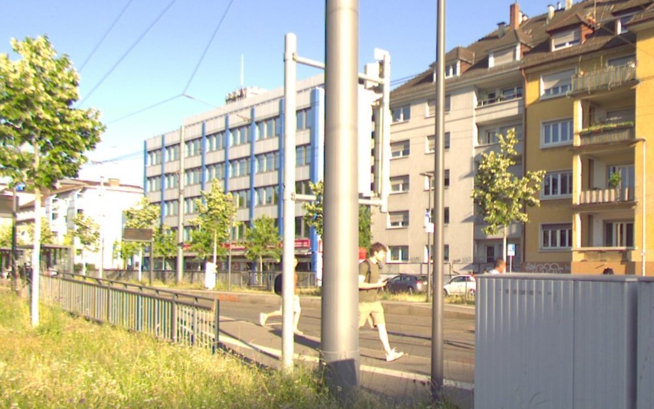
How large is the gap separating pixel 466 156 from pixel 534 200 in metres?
24.3

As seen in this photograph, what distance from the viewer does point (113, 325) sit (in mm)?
11735

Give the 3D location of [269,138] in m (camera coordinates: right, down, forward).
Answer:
(-5.42, -6.31, 66.26)

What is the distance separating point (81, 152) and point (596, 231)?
105 ft

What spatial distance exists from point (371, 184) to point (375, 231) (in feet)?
12.9

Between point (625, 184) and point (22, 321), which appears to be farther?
point (625, 184)

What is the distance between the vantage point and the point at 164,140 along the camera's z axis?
84.2m

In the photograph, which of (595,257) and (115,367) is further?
(595,257)

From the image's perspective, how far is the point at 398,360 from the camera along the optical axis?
9608mm

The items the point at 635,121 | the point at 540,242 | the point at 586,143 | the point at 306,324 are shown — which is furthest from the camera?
the point at 540,242

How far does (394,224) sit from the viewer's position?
5194 centimetres

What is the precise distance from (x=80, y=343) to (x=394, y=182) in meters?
42.5

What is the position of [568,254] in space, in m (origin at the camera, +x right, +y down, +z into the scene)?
(15.36, 3.00, 38.62)

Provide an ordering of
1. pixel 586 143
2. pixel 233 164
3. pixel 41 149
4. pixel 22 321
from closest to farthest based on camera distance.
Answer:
1. pixel 22 321
2. pixel 41 149
3. pixel 586 143
4. pixel 233 164

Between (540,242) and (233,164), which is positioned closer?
(540,242)

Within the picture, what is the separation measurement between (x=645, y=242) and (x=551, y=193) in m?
8.84

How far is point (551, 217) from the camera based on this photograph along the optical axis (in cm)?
3980

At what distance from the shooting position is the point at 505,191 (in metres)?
21.3

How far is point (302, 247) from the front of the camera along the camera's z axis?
60.0 metres

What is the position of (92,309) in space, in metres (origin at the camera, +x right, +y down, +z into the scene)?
(-4.73, 2.13, 13.84)

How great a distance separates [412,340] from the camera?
12551 millimetres

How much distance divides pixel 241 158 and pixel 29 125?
57.1m

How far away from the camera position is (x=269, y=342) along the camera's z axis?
12003 mm
